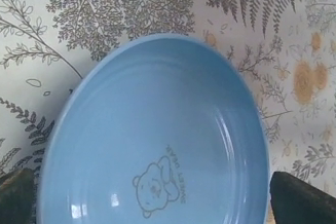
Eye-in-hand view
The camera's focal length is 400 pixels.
Question: How far in front of the end effector tip, along its axis, is the light blue plate located at (154, 200) (inches)? Just the number.
Answer: 2.2

